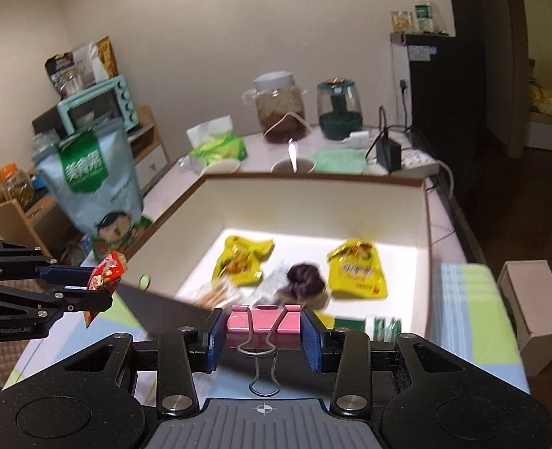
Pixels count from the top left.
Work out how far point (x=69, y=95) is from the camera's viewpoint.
That's 110.3 centimetres.
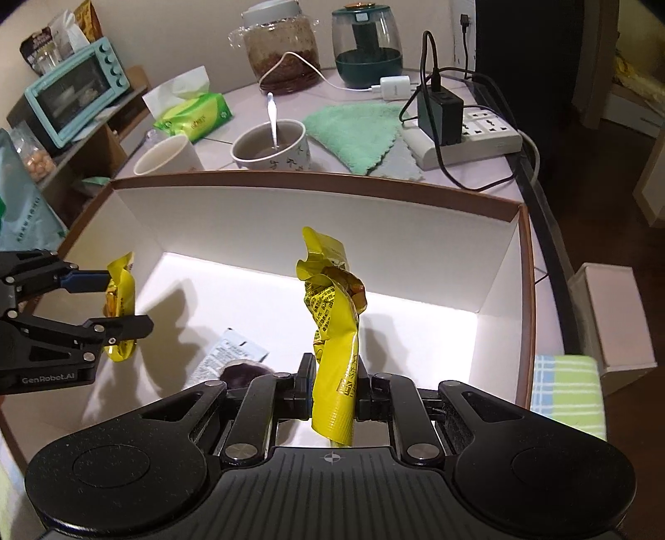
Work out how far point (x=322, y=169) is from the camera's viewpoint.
That's 35.8 centimetres.
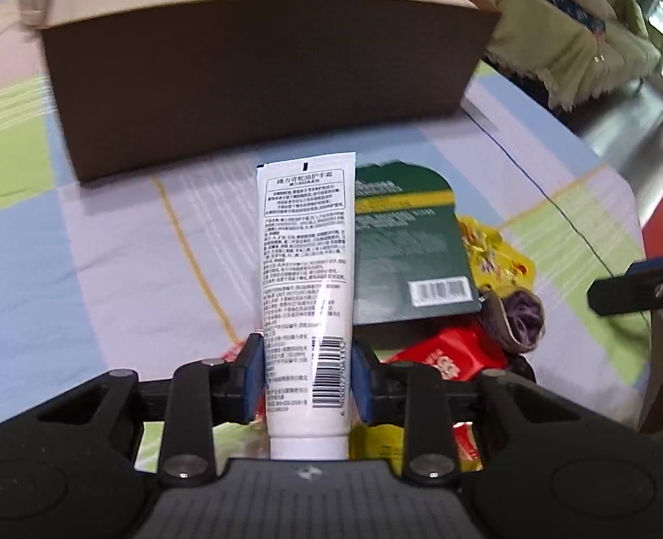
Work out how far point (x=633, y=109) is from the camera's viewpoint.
That's 254.9 centimetres.
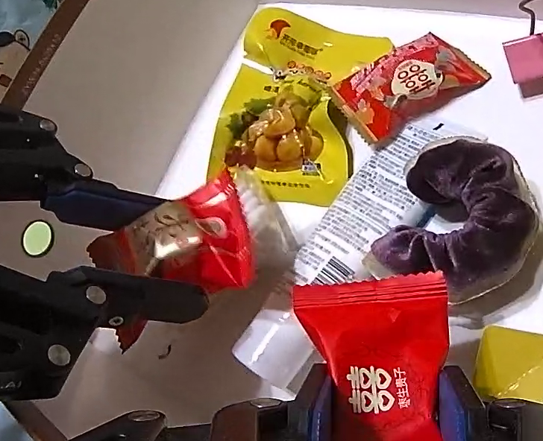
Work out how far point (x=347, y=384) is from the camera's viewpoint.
That's 13.4 centimetres.
